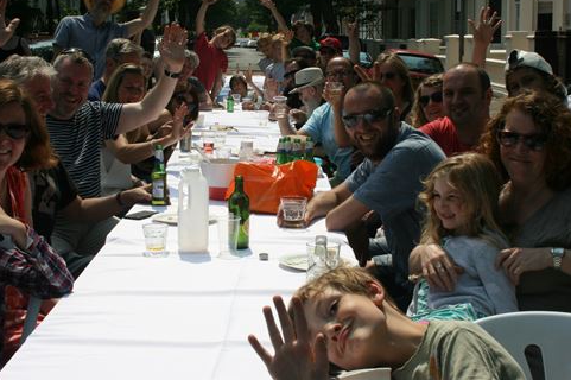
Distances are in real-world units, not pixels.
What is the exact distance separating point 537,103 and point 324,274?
5.11 feet

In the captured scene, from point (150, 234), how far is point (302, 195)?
1191 mm

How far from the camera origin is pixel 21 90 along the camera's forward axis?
11.5 feet

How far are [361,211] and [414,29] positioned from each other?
53.2 meters

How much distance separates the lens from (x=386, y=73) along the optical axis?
652 cm

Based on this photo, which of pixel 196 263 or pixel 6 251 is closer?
pixel 6 251

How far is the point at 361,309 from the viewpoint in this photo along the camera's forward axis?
2.12 m

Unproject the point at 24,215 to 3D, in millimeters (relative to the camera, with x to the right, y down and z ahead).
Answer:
(-1137, 111, 3726)

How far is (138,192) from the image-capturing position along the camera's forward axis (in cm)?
456

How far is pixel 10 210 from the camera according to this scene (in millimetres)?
3637

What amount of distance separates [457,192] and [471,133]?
1721 mm

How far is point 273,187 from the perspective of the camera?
4.50 metres

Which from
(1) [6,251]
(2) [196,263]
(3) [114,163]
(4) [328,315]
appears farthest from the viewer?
(3) [114,163]

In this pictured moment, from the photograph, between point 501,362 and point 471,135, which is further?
point 471,135

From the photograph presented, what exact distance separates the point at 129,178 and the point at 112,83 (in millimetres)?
692

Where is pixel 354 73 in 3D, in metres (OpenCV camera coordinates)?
(0.57, -0.96, 7.10)

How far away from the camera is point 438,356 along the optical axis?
7.07 ft

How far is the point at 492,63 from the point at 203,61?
17.4 metres

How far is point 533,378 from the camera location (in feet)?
9.36

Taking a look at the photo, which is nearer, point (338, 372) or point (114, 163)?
point (338, 372)

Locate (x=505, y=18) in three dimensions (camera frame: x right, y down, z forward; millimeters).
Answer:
(10026, -7837, 39632)

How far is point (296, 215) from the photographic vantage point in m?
4.19

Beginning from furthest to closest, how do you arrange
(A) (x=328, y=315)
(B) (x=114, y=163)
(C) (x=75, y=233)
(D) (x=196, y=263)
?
(B) (x=114, y=163) → (C) (x=75, y=233) → (D) (x=196, y=263) → (A) (x=328, y=315)
